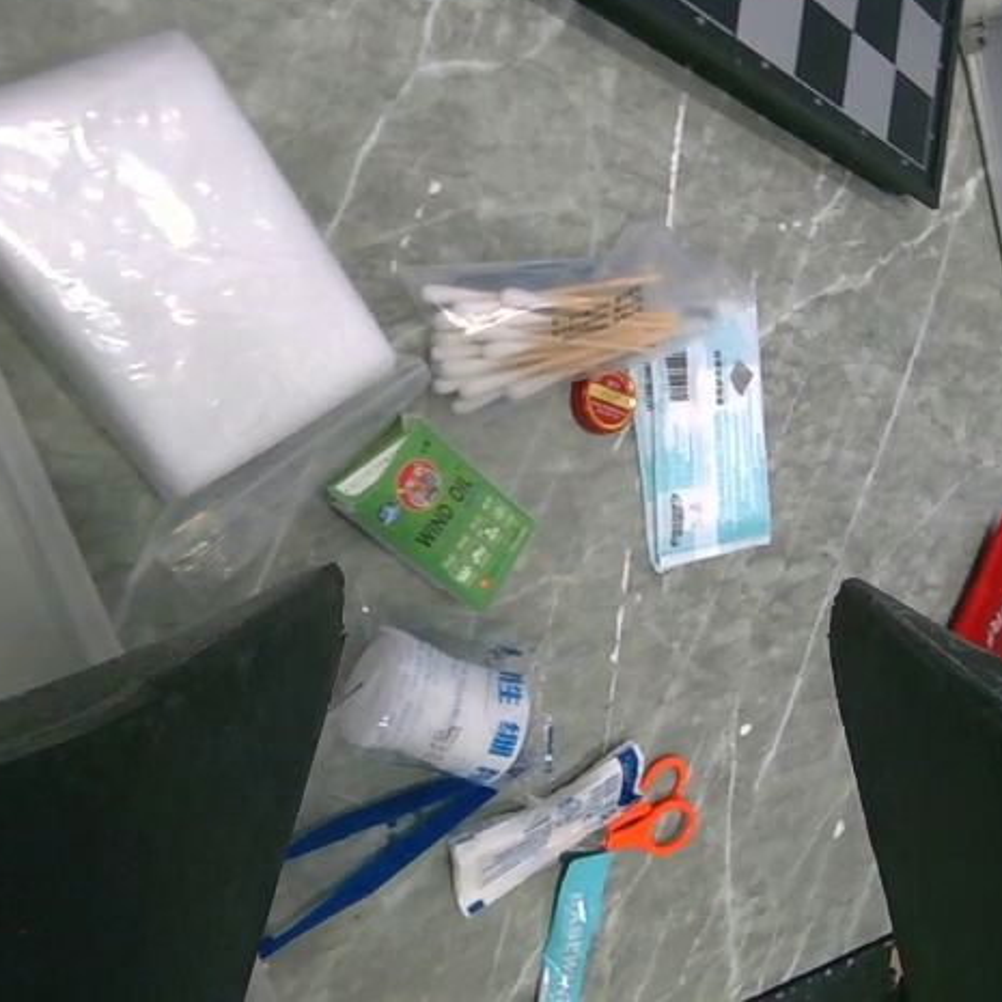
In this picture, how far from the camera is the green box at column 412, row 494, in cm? 24.8 cm.
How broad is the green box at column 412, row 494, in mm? 35 mm.
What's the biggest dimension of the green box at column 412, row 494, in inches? 2.4 in.
